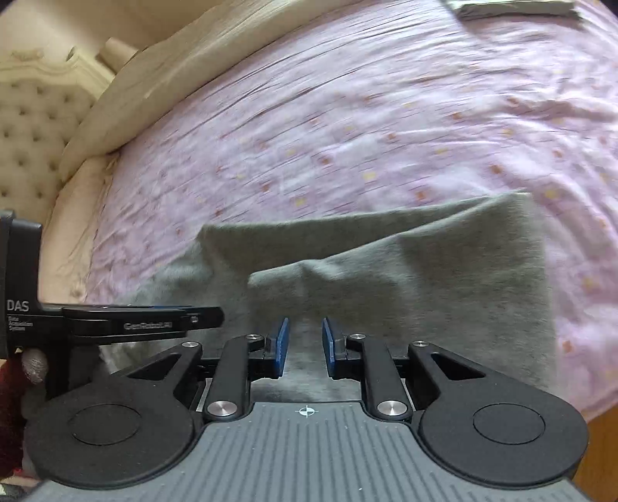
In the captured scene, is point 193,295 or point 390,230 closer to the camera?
point 390,230

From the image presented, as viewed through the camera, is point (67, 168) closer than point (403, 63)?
No

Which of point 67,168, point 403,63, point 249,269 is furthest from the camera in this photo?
point 67,168

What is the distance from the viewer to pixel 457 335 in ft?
0.64

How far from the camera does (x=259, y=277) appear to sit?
27.4 centimetres

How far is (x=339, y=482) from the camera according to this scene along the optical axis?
37 mm

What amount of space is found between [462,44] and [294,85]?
0.30 m

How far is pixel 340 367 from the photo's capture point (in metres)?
0.09

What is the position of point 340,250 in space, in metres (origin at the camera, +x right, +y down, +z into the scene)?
(0.032, -0.007, 0.265)

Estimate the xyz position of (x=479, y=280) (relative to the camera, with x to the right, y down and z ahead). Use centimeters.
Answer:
(13.9, 1.8, 20.0)

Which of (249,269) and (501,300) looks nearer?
(501,300)

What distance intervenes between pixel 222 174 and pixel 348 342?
385 mm

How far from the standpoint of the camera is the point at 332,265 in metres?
0.25

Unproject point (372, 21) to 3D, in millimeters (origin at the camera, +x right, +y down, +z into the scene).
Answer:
(139, -502, 442)

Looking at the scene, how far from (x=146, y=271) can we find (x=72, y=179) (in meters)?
0.75

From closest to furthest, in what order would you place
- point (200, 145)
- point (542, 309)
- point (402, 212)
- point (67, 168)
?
point (542, 309) → point (402, 212) → point (200, 145) → point (67, 168)

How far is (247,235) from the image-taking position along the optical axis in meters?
0.31

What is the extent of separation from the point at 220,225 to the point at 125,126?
738 millimetres

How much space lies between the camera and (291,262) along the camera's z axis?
0.928 feet

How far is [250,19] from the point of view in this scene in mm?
614

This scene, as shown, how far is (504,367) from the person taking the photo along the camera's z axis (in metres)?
0.17

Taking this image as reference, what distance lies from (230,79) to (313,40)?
9.01 inches

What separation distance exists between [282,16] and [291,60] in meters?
0.23
